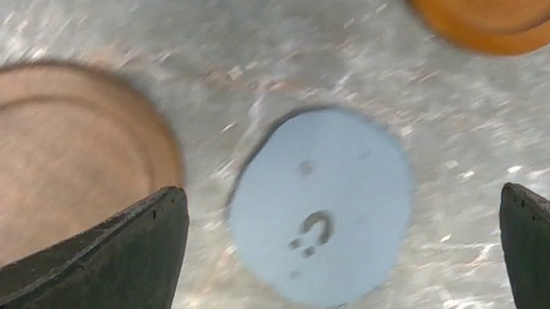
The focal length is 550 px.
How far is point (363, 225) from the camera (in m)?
0.24
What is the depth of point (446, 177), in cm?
25.6
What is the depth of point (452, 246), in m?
0.26
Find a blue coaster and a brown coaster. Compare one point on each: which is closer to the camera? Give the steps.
Blue coaster: pixel (322, 199), depth: about 23.5 cm
Brown coaster: pixel (44, 147), depth: about 19.1 cm
Compare the depths: 19.1 < 23.5
Closer to the camera: brown coaster
